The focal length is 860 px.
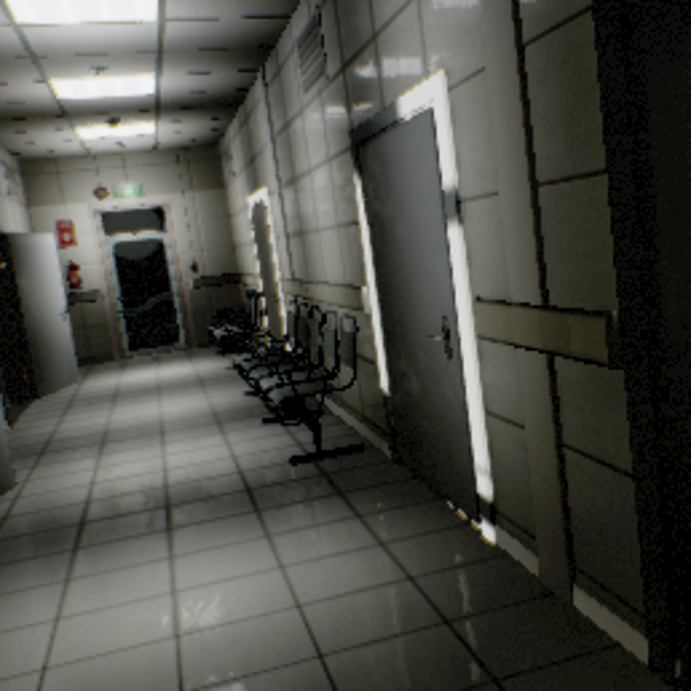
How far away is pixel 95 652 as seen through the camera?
141 inches

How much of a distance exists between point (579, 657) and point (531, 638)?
0.23 m

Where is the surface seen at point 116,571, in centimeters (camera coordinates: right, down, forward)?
(-112, 115, 449)

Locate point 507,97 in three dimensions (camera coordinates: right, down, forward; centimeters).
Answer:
(62, -91, 313)

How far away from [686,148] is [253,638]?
244cm

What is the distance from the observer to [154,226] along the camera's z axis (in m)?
14.8

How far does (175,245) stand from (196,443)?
8027mm

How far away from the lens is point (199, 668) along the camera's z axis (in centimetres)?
328

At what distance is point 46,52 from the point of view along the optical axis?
24.2ft

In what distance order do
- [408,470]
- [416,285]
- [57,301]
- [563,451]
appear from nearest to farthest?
1. [563,451]
2. [416,285]
3. [408,470]
4. [57,301]

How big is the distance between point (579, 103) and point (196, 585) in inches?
110

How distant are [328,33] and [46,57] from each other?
2901 millimetres

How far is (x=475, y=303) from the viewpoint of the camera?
3.75 m

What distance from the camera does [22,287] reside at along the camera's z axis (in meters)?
11.0

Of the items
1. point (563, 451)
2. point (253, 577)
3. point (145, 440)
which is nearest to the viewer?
point (563, 451)

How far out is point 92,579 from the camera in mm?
4423

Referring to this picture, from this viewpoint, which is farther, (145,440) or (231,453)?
(145,440)

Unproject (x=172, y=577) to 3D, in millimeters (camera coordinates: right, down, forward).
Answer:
(-805, 1129, 4280)

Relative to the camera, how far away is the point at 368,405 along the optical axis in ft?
21.1

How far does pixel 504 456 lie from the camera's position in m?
3.80

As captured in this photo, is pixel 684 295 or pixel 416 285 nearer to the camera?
pixel 684 295

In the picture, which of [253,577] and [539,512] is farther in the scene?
[253,577]

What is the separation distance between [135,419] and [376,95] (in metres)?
5.02
